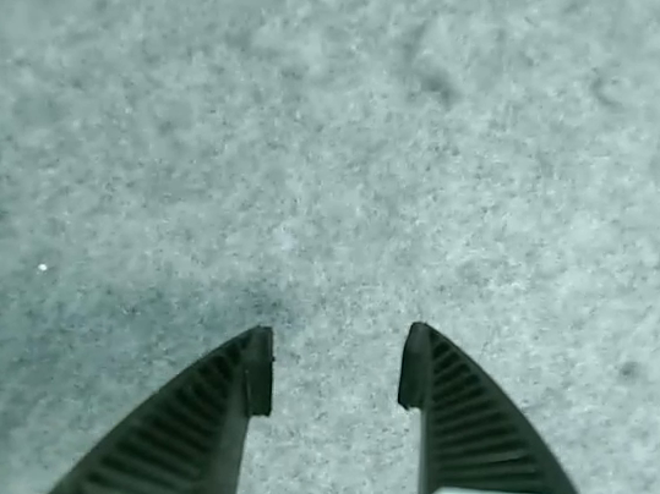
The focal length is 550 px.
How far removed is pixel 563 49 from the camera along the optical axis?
160 mm

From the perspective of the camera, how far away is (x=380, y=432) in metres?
0.165

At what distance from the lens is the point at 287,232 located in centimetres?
15.5

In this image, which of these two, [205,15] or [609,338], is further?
[609,338]

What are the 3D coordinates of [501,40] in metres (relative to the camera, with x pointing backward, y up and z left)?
(-0.157, 0.058, -0.048)

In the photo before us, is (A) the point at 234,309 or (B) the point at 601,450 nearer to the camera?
(A) the point at 234,309

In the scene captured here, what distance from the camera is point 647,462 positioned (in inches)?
7.05

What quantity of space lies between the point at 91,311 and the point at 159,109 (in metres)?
0.058

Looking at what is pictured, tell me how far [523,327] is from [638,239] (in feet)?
0.145

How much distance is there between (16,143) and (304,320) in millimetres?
89

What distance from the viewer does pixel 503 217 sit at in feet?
0.535

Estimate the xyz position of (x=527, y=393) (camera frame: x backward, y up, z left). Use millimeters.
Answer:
(-171, -45, -60)

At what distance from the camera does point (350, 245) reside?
6.21 inches

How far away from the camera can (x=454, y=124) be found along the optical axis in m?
0.158

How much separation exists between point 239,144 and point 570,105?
9.6 centimetres

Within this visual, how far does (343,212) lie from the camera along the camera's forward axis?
0.513 ft

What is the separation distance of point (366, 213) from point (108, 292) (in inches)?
2.92

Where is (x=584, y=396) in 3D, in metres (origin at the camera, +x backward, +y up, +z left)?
(-0.174, -0.046, -0.079)

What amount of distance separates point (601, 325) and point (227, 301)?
114 millimetres

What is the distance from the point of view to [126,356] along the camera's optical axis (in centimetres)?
15.2
